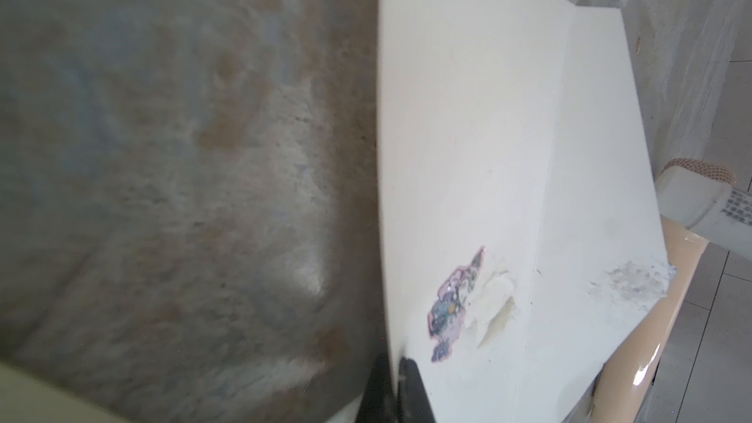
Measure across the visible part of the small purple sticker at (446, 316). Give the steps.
True span ≈ 3.3 cm
Opposite edges: (432, 361), (462, 266)
Apparent span = √((462 − 432)² + (361 − 266)²) = 100 px
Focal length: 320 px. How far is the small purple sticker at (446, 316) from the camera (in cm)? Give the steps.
Depth = focal length × true span ÷ apparent span = 320 × 3.3 ÷ 100 = 10.6 cm
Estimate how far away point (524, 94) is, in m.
0.11
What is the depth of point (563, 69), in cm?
12.7
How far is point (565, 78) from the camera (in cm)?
13.0
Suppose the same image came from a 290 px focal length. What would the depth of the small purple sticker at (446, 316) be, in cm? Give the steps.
Depth = focal length × true span ÷ apparent span = 290 × 3.3 ÷ 100 = 9.6 cm
